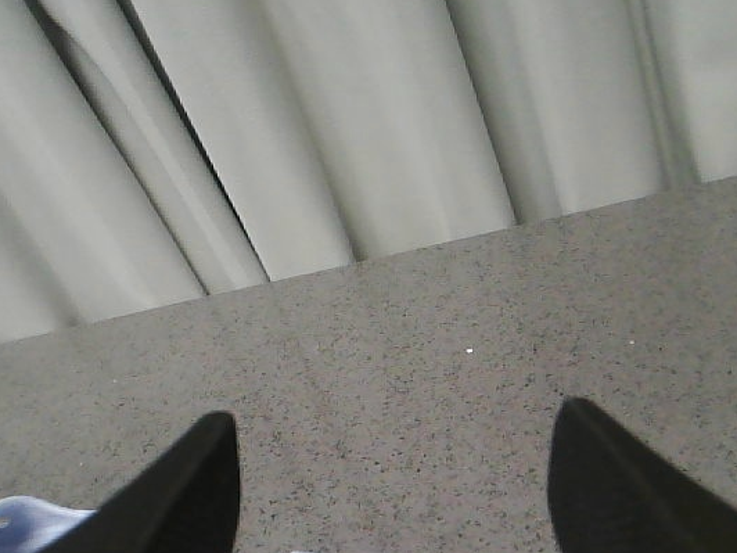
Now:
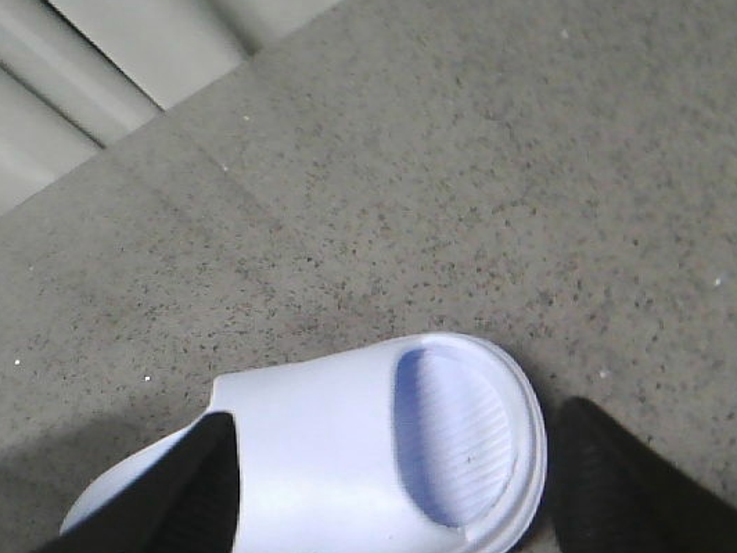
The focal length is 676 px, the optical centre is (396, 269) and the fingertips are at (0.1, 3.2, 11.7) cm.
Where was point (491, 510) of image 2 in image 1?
out of view
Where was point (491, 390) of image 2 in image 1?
out of view
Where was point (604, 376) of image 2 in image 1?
out of view
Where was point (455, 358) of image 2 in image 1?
out of view
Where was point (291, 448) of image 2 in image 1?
out of view
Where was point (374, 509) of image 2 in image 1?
out of view
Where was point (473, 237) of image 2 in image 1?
[527, 495]
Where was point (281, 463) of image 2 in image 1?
out of view
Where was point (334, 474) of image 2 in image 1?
out of view
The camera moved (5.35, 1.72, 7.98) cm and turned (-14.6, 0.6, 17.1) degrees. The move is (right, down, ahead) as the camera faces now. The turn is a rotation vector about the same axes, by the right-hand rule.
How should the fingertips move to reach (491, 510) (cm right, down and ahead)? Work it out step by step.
Same point in image 1: out of view, so can't triangulate
Depth ≈ 22.6 cm
Right of the camera = (x - centre x) · depth / focal length = (491 - 396) · 22.6 / 676 = 3.2 cm
Down from the camera = (y - centre y) · depth / focal length = (510 - 269) · 22.6 / 676 = 8.1 cm
Offset = (right, down, depth) - fingertips = (3.2, 8.1, 22.6) - (0.1, 3.2, 11.7) = (3.1, 4.9, 10.9) cm
Is that point where the fingertips would close? no
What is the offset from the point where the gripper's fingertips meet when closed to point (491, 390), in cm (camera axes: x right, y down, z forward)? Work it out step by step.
Same point in image 1: out of view, so can't triangulate
Depth ≈ 25.2 cm
Right of the camera = (x - centre x) · depth / focal length = (491 - 396) · 25.2 / 676 = 3.5 cm
Down from the camera = (y - centre y) · depth / focal length = (390 - 269) · 25.2 / 676 = 4.5 cm
Offset = (right, down, depth) - fingertips = (3.5, 4.5, 25.2) - (0.1, 3.2, 11.7) = (3.4, 1.3, 13.5) cm
Is that point where the fingertips would close? no
